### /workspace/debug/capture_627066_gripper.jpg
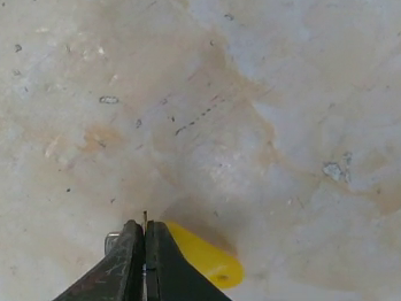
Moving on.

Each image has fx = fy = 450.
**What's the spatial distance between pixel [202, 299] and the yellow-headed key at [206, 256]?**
Around 8.6 cm.

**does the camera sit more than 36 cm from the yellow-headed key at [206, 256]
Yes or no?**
No.

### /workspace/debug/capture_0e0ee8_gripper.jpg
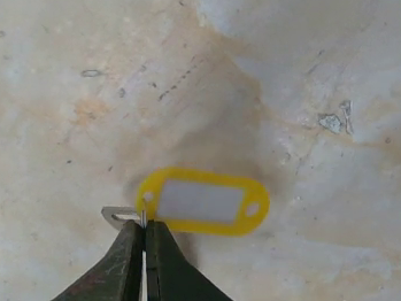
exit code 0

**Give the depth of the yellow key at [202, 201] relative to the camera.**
Around 17.0 cm.

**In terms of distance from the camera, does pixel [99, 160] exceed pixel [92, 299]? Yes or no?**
Yes.

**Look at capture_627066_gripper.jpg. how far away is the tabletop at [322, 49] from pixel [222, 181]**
Around 5.8 cm.

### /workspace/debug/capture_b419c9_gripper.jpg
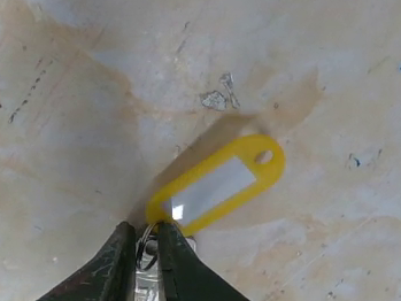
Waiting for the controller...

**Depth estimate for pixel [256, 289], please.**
Around 17.5 cm.

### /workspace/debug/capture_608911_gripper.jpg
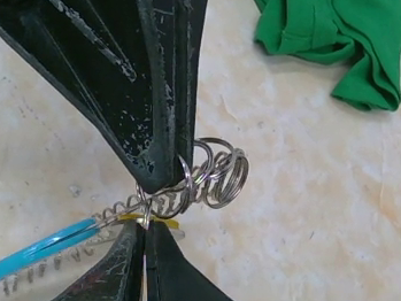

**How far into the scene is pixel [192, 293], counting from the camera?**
Around 8.5 cm.

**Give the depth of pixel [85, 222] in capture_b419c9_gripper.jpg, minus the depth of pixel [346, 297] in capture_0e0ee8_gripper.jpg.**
-4.2 cm.

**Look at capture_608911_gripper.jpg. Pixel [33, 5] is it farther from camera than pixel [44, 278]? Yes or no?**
No.

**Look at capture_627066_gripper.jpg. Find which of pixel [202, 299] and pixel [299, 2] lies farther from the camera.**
Pixel [299, 2].

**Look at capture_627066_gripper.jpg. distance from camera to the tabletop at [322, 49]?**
Around 16.0 cm.

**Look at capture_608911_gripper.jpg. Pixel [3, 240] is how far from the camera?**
Around 28.7 cm.

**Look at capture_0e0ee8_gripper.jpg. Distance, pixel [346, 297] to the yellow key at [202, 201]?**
Around 7.2 cm.

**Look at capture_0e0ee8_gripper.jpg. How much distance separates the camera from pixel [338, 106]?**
Around 15.8 cm.

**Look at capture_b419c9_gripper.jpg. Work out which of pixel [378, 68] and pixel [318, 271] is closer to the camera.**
Pixel [378, 68].

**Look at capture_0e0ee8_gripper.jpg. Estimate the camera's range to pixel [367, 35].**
Around 14.9 cm.

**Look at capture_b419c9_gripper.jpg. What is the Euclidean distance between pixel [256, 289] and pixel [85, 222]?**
Around 7.4 cm.

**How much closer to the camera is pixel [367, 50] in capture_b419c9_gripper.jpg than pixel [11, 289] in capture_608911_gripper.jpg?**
13.4 cm.

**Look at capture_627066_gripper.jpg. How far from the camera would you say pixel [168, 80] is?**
Around 15.6 cm.

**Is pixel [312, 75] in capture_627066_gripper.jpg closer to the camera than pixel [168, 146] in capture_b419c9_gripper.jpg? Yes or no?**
No.

